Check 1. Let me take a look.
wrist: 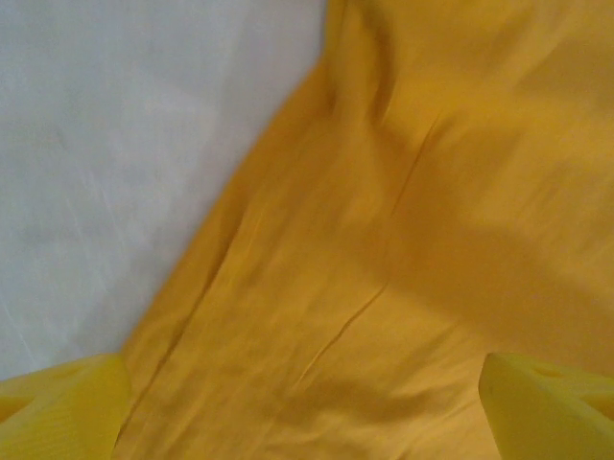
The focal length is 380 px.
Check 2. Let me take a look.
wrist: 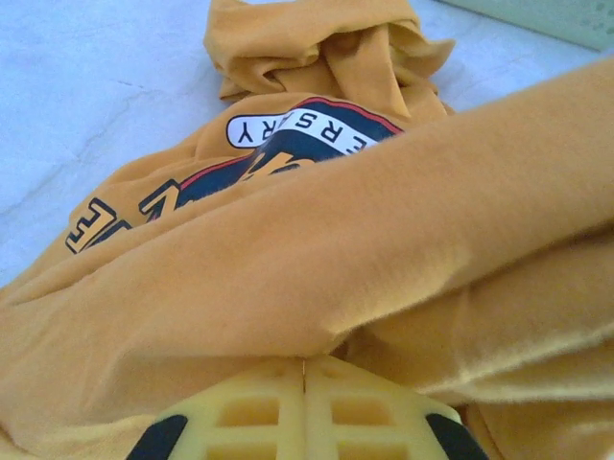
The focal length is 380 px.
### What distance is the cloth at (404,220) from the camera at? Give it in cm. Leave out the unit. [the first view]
18.0

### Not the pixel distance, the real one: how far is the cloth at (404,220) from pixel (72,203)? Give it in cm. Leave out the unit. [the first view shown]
14.6

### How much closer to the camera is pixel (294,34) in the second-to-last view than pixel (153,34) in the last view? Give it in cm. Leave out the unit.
11.6

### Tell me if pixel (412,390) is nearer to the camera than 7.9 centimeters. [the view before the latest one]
no

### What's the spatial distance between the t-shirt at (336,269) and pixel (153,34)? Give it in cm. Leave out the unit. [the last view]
28.6

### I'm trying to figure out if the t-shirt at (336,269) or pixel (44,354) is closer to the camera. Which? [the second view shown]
t-shirt at (336,269)

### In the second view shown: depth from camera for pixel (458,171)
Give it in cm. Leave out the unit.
7.6

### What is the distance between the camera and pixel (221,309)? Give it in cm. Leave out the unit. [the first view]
16.7

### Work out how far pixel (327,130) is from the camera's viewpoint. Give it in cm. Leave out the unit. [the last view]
19.0

